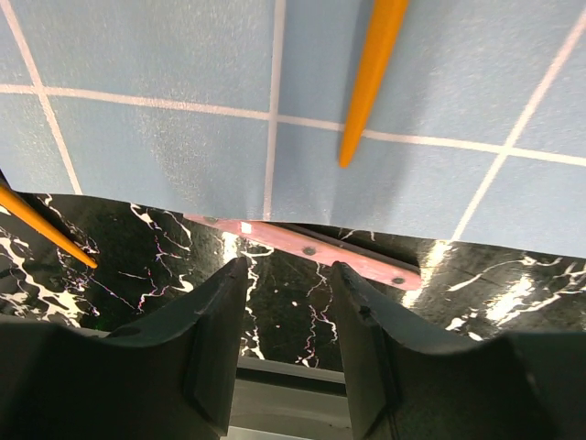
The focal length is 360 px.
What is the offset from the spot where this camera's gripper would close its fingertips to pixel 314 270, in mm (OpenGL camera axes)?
(12, -5, -36)

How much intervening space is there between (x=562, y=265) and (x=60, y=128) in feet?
0.733

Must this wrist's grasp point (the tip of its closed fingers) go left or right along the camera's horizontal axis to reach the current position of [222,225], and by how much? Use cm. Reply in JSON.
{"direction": "left", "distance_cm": 3.0}

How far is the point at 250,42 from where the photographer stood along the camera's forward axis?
10.9cm

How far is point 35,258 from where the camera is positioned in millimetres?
207

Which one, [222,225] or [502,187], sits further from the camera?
[222,225]

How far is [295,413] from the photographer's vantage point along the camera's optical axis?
33.1 centimetres

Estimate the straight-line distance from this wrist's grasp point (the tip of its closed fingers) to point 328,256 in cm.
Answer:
2.4

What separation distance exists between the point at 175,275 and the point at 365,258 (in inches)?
4.26

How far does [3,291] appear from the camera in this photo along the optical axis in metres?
0.239

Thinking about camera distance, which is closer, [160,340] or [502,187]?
[160,340]

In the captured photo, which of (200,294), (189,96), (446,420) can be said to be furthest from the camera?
(189,96)

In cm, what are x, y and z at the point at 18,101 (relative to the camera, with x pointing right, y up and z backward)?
(-10.1, 4.5, -13.0)

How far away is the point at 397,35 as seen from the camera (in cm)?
10.3

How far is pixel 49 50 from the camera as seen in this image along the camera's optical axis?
0.117 meters

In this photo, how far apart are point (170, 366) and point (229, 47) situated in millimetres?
94

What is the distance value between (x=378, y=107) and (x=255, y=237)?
2.97 inches

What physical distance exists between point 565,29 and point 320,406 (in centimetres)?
31.0

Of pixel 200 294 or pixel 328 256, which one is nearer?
pixel 200 294

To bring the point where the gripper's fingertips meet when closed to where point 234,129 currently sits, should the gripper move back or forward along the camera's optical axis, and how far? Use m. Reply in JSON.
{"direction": "back", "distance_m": 0.018}

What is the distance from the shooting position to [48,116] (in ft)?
0.441

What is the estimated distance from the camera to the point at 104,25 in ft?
0.360

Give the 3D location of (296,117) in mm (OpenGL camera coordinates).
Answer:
(1, 37, -125)

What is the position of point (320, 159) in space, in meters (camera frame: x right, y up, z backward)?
(0.010, 0.024, -0.136)

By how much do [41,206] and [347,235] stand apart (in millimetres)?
150

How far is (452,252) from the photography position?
0.165 metres

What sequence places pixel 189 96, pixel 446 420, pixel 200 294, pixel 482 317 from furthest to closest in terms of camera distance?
1. pixel 482 317
2. pixel 189 96
3. pixel 200 294
4. pixel 446 420
